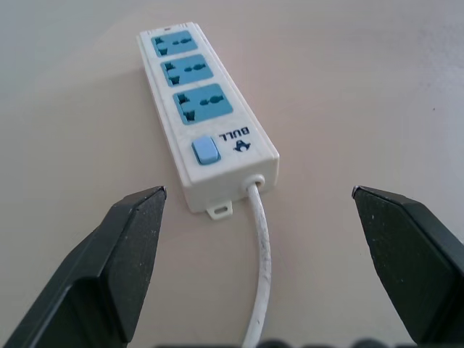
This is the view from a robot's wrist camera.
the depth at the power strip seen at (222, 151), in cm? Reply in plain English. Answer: The distance from the camera to the power strip seen at (222, 151) is 15.1 cm.
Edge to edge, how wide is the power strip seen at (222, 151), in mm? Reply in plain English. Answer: Measured across, the power strip seen at (222, 151) comes to 52 mm.
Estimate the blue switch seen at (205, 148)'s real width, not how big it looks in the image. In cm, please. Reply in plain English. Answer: The blue switch seen at (205, 148) is roughly 1.1 cm across.
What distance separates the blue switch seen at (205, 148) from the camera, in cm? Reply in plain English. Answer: From the viewpoint of this photo, the blue switch seen at (205, 148) is 14.9 cm away.
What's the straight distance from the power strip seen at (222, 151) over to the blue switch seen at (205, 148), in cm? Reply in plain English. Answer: The straight-line distance between the power strip seen at (222, 151) and the blue switch seen at (205, 148) is 0.9 cm.
